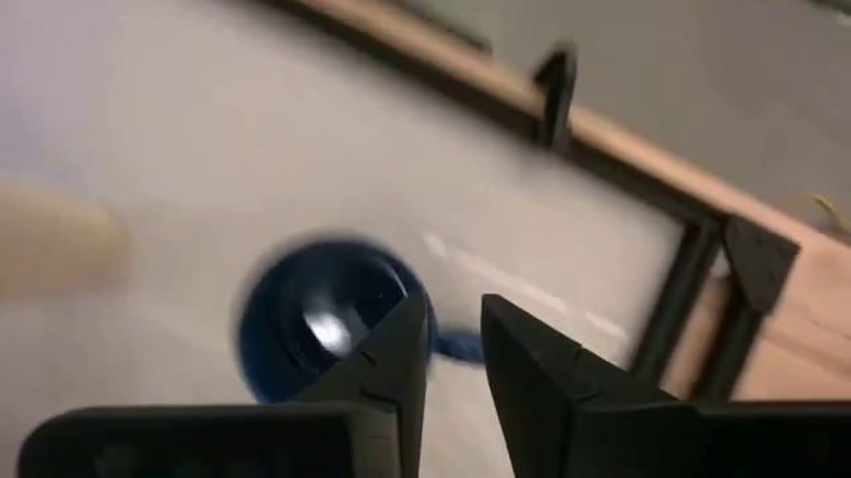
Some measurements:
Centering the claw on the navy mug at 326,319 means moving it 69 millimeters left and 81 millimeters down.
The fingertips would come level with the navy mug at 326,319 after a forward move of 131 millimeters.
